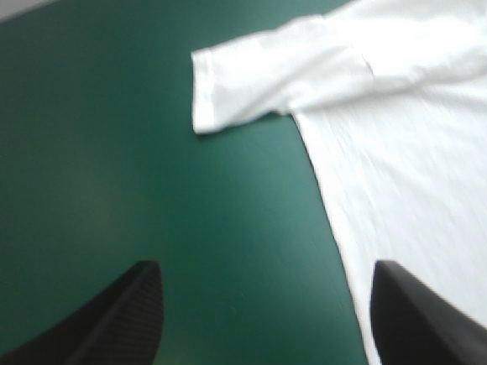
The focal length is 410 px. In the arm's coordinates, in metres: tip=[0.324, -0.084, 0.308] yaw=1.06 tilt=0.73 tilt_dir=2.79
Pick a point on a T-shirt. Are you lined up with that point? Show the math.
T-shirt: at (409, 96)
Where the gripper would land, going straight down: (310, 319)
Error right in the image ≈ 0.105 m
Error up in the image ≈ 0.197 m
Image right, in the arm's axes = (cos(yaw), sin(yaw)) = (cos(1.06), sin(1.06)) = (0.489, 0.872)
Image up, in the arm's axes = (-sin(yaw), cos(yaw)) = (-0.872, 0.489)
Move = error right · image right + error up · image up = 0.105 · (0.489, 0.872) + 0.197 · (-0.872, 0.489) = (-0.120, 0.188) m
New position = tip + move = (0.324, -0.084) + (-0.120, 0.188) = (0.204, 0.104) m
Length of the move = √((-0.120)² + 0.188²) = 0.223 m
Lined up (within 0.02 m)? 0.223 ≥ 0.02, so no
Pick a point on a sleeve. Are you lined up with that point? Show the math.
Sleeve: at (370, 46)
Where the gripper would land, going straight down: (310, 319)
Error right in the image ≈ 0.076 m
Error up in the image ≈ 0.258 m
Image right, in the arm's axes = (cos(yaw), sin(yaw)) = (cos(1.06), sin(1.06)) = (0.489, 0.872)
Image up, in the arm's axes = (-sin(yaw), cos(yaw)) = (-0.872, 0.489)
Move = error right · image right + error up · image up = 0.076 · (0.489, 0.872) + 0.258 · (-0.872, 0.489) = (-0.188, 0.192) m
New position = tip + move = (0.324, -0.084) + (-0.188, 0.192) = (0.136, 0.108) m
Length of the move = √((-0.188)² + 0.192²) = 0.269 m
Lined up (within 0.02 m)? 0.269 ≥ 0.02, so no
